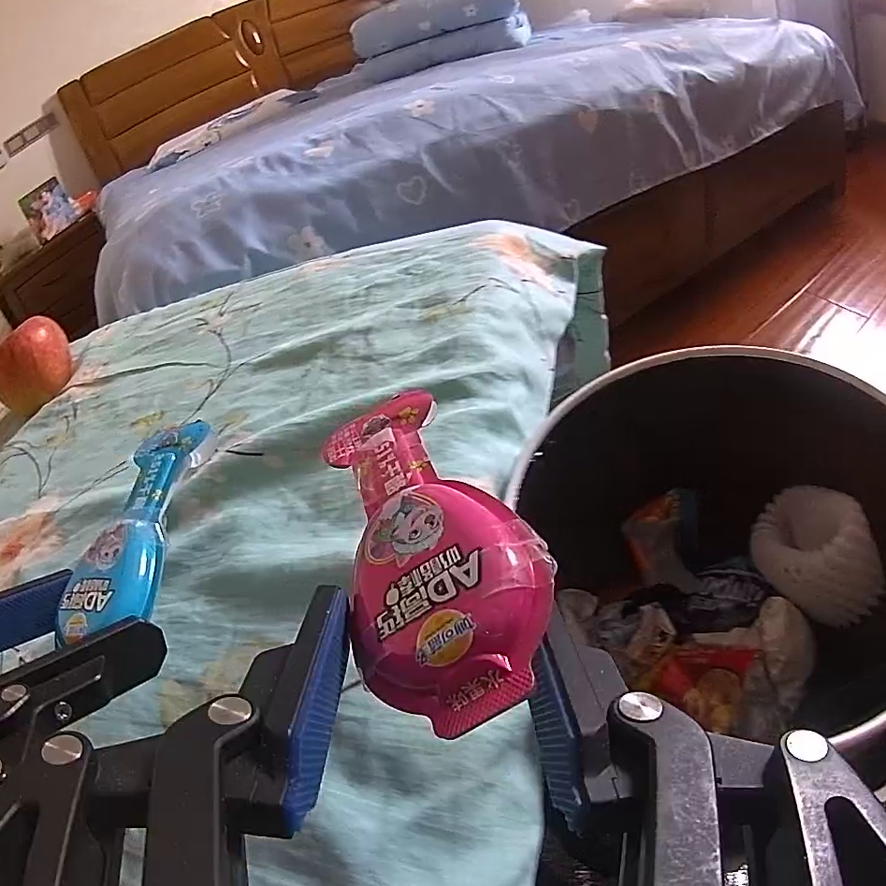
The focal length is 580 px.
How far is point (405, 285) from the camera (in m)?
0.364
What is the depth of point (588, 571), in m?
0.293
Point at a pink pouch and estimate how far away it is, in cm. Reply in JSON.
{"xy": [454, 580], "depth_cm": 10.5}
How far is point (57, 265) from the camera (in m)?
1.834
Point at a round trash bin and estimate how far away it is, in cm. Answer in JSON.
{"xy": [734, 424], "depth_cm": 27.1}
